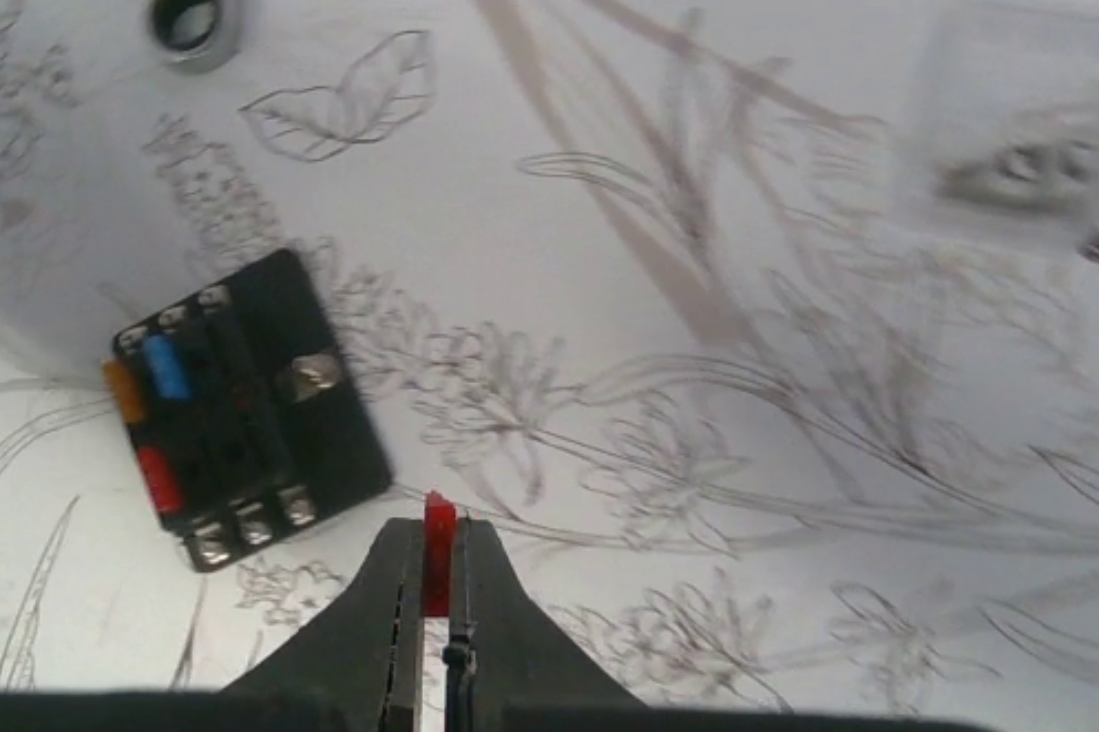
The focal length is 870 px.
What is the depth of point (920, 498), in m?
0.242
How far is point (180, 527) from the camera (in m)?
0.264
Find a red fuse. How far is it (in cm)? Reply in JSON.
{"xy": [153, 458], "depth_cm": 25.8}
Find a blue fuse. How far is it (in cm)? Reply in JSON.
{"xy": [166, 374], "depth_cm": 25.7}
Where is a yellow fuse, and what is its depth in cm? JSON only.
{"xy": [118, 377], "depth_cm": 26.1}
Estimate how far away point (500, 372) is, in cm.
26.7
